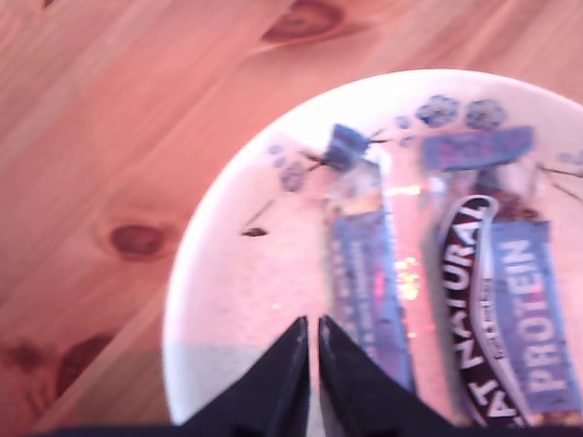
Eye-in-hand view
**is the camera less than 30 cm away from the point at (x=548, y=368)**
yes

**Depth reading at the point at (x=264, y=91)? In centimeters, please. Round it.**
23

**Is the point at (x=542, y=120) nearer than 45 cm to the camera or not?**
yes

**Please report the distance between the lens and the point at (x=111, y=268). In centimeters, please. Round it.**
22

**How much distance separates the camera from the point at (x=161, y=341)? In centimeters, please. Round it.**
21

